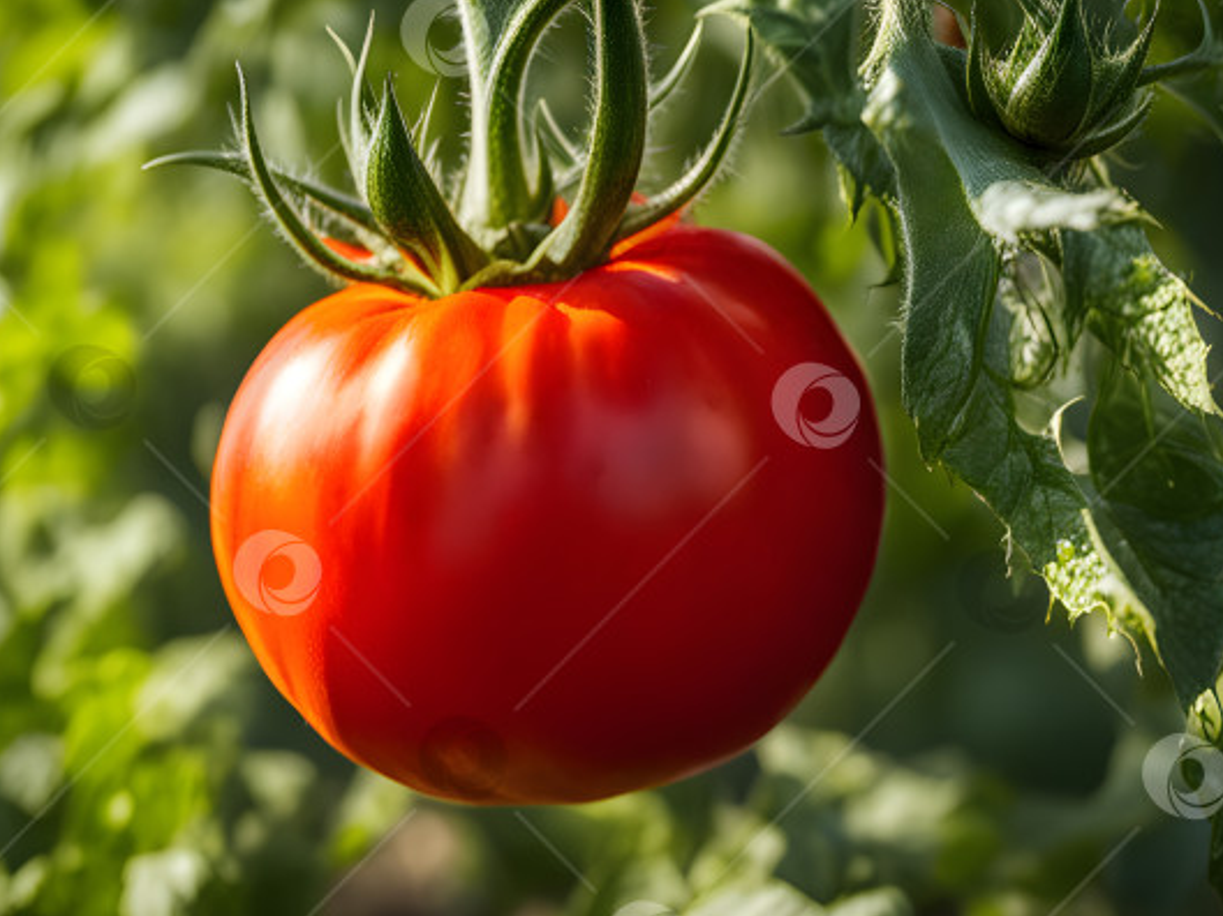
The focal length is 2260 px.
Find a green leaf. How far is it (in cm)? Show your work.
Pixel: (986, 385)
Opposite edges: (888, 65), (1203, 685)
Span in the image = sqrt((1203 - 888)^2 + (685 - 65)^2) = 695 px
Real span: about 7.7 cm
Depth = focal length * real span / span in the image = 2260 * 7.7 / 695 = 25.0 cm
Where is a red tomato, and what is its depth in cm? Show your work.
Pixel: (556, 516)
Opposite edges: (227, 591), (879, 447)
Span in the image = sqrt((879 - 227)^2 + (591 - 447)^2) = 668 px
Real span: about 8.3 cm
Depth = focal length * real span / span in the image = 2260 * 8.3 / 668 = 28.1 cm
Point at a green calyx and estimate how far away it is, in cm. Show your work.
Pixel: (1062, 79)
Opposite edges: (967, 77), (1138, 82)
Span in the image = sqrt((1138 - 967)^2 + (82 - 77)^2) = 171 px
Real span: about 1.9 cm
Depth = focal length * real span / span in the image = 2260 * 1.9 / 171 = 25.1 cm
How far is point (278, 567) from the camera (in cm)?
28.8
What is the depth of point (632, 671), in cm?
27.7
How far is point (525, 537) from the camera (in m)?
0.274
